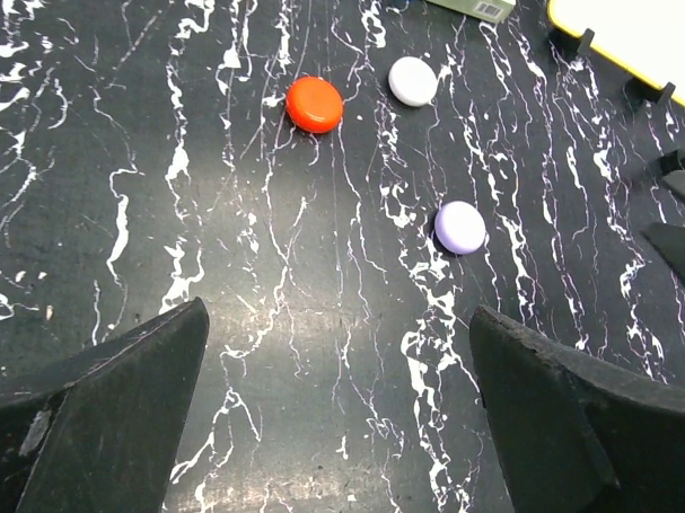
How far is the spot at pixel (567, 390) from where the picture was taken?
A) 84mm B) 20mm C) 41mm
A
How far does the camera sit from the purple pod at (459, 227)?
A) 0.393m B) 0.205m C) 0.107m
A
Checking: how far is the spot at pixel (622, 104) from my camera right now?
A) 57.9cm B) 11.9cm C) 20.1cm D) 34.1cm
A
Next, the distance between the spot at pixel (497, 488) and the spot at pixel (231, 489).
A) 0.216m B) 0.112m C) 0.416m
A
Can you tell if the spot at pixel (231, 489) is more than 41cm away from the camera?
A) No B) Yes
A
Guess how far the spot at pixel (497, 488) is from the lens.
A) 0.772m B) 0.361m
B
